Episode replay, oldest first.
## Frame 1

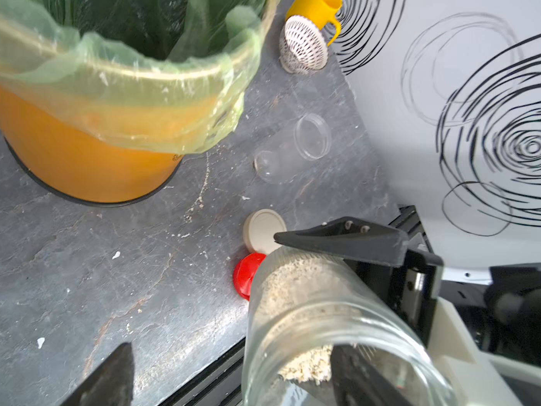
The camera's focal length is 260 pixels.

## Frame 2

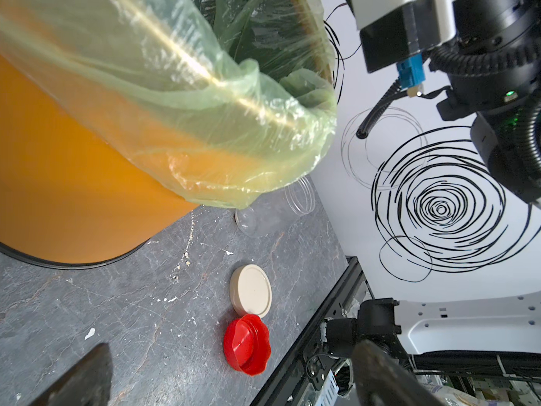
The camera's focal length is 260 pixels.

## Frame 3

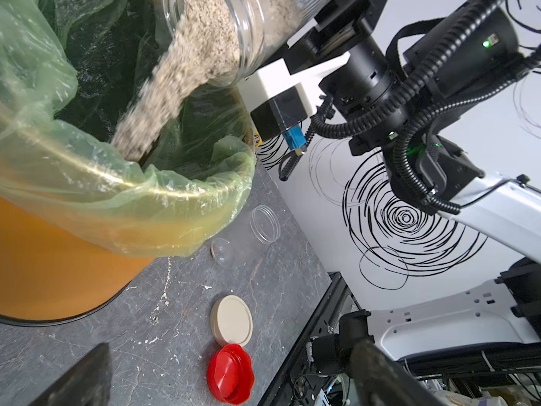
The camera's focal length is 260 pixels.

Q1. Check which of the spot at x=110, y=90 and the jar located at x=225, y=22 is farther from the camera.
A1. The spot at x=110, y=90.

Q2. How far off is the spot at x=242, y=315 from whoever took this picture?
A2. 17.7 inches.

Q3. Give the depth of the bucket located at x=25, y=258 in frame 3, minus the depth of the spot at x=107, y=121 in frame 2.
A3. 2.7 inches.

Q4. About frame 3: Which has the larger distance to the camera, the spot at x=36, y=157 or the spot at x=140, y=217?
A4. The spot at x=140, y=217.

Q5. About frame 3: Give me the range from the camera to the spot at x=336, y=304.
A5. 28.6 inches.

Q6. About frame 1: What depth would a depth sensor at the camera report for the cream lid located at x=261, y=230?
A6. 17.3 inches.

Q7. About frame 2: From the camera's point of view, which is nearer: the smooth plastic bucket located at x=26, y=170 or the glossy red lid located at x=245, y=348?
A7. The smooth plastic bucket.

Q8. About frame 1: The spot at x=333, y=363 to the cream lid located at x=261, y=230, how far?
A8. 13.7 inches.

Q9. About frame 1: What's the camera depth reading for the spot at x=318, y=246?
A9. 6.7 inches.

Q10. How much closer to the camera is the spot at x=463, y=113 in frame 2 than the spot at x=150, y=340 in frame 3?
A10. 2.6 inches.

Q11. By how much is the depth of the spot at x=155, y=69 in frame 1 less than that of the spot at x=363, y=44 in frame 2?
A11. 1.9 inches.

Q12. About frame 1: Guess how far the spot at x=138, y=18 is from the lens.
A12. 11.2 inches.

